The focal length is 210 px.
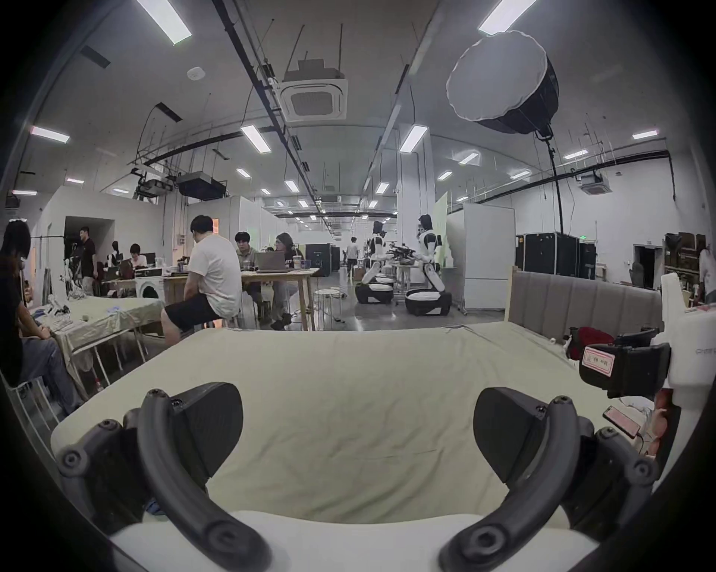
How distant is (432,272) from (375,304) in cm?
124.3

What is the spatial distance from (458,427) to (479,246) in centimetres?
321.6

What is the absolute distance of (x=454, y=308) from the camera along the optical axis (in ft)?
11.19

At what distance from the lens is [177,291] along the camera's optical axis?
1.81m

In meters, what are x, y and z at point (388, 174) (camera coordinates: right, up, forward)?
(1.032, 3.953, 6.774)

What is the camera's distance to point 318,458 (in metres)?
0.35

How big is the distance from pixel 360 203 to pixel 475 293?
20.498ft

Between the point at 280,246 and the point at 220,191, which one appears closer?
the point at 280,246

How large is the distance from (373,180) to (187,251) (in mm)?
7308

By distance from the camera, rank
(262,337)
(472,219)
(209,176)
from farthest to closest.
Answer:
(209,176) > (472,219) > (262,337)

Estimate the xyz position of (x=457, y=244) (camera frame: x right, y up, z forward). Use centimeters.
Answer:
(168.4, 72.3, 335.1)

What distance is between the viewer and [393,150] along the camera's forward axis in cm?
598.2

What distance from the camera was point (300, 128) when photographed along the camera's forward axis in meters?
5.32

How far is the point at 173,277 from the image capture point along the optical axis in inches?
67.24

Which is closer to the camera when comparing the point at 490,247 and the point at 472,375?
the point at 472,375

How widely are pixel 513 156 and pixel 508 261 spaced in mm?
6063

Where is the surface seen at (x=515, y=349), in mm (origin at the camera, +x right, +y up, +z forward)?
(737, -298, 795)

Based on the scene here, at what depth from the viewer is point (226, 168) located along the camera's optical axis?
5.86 m

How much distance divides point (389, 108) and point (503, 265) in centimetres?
483.5

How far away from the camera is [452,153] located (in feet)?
19.69

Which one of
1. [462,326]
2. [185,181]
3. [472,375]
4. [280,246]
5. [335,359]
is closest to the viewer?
[472,375]

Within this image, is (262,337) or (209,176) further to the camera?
(209,176)

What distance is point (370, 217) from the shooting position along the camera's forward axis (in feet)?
25.75
